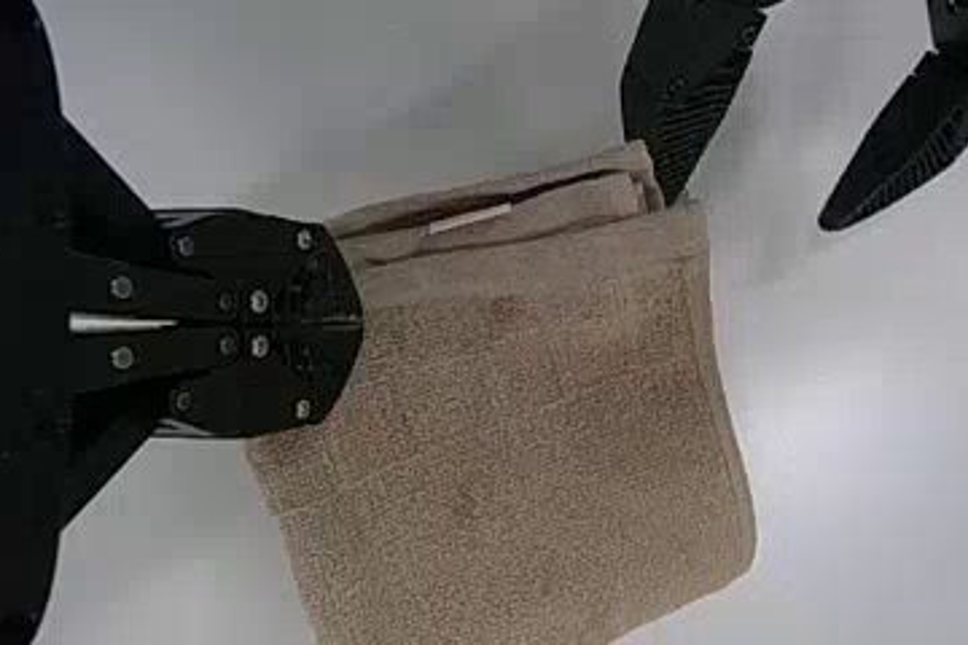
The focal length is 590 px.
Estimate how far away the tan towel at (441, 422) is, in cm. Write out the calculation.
True size ≈ 17.8 cm
Endpoints: (250, 454), (717, 377)
Apparent size = √((717 - 250)² + (454 - 377)²) = 473 px
Depth = focal length × true size / apparent size = 590 × 17.8 / 473 = 22.2 cm
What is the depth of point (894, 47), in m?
0.314
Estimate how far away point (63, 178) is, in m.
0.103
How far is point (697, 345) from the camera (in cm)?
24.6
